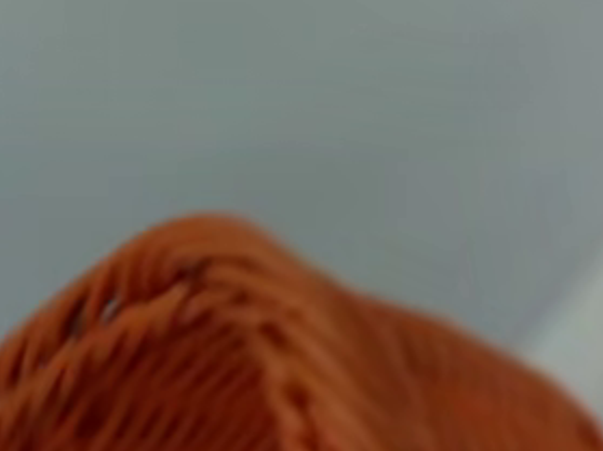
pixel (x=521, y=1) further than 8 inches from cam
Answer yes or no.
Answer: Yes.
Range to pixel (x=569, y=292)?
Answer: Somewhere near 19.4 inches.
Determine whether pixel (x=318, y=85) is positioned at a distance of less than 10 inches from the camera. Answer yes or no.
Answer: No.
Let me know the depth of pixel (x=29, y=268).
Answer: Pixel (x=29, y=268) sits about 18.0 inches away.
